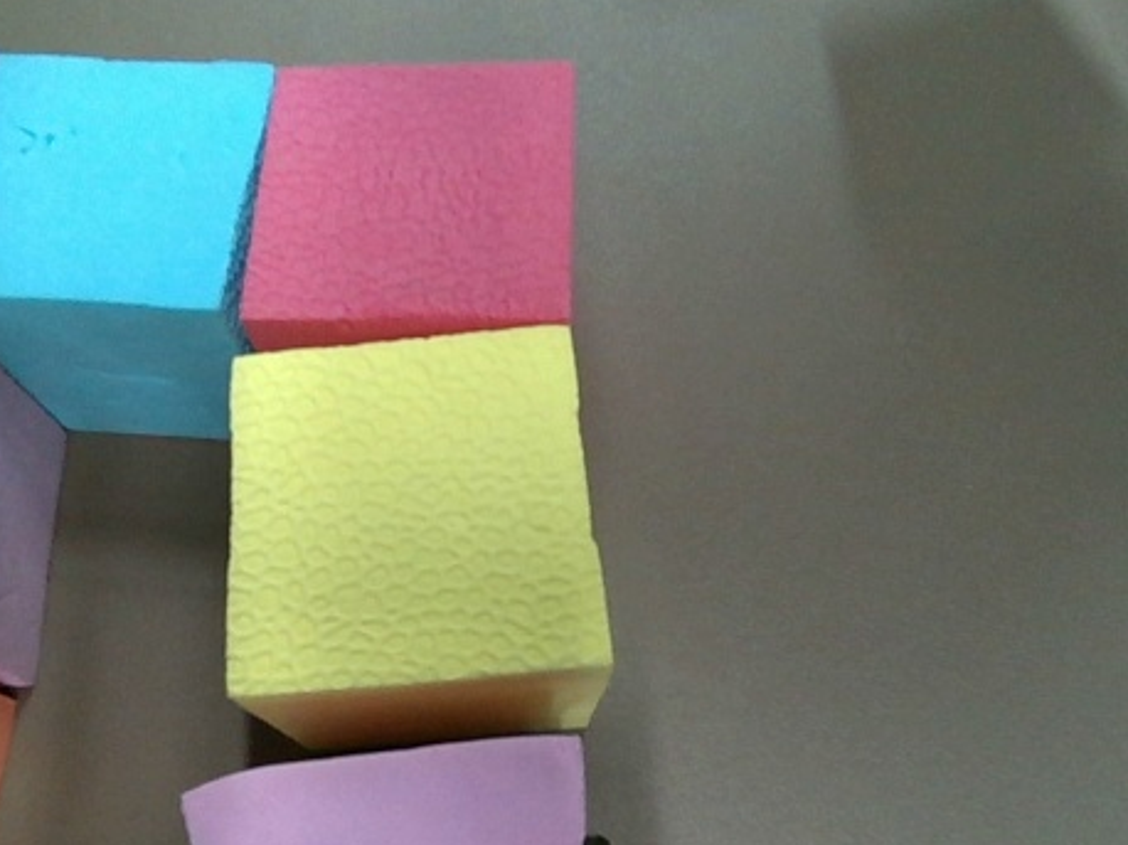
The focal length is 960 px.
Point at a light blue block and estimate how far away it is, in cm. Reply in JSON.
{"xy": [84, 247], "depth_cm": 17.9}
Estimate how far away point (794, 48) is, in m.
0.262
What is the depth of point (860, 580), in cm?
20.9
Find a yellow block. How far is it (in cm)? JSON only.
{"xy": [414, 550], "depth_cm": 15.0}
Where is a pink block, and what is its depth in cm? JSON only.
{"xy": [414, 213], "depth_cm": 17.6}
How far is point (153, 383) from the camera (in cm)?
20.4
